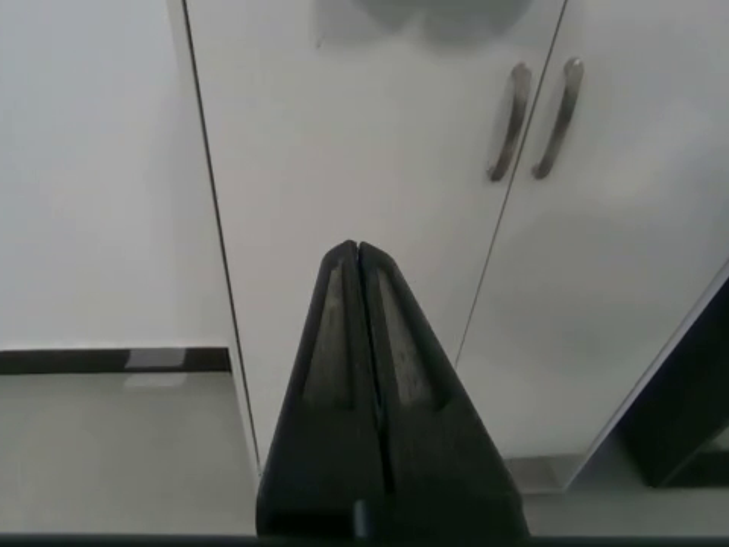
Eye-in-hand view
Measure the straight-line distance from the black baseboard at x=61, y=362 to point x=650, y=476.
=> 33.1 inches
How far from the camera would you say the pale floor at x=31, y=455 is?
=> 24.4 inches
